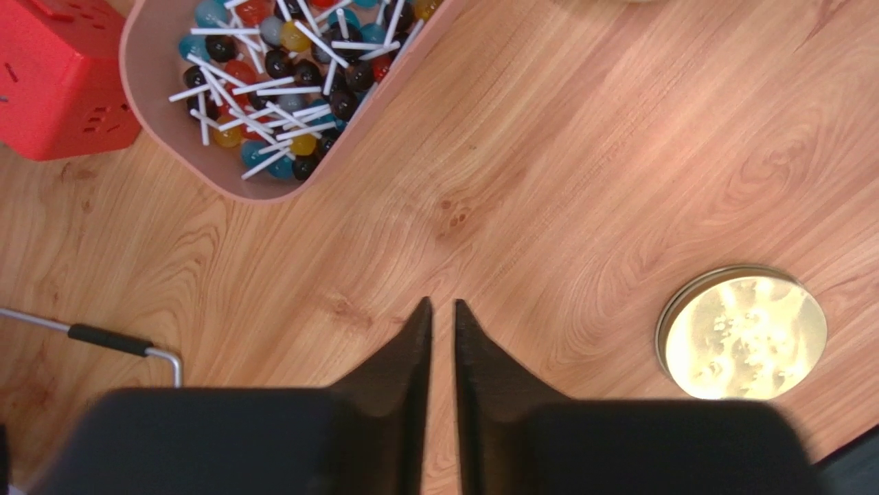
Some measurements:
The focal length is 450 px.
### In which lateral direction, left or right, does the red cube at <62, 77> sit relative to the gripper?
For the red cube at <62, 77>, it's left.

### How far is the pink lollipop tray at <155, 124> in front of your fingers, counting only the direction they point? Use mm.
It's 96 mm.

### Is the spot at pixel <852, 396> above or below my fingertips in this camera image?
The spot at pixel <852, 396> appears below the fingertips in the camera image.

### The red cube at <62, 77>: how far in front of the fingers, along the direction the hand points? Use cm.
About 9.2 cm.

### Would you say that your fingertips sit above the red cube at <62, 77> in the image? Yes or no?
No.

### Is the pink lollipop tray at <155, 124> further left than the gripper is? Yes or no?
Yes

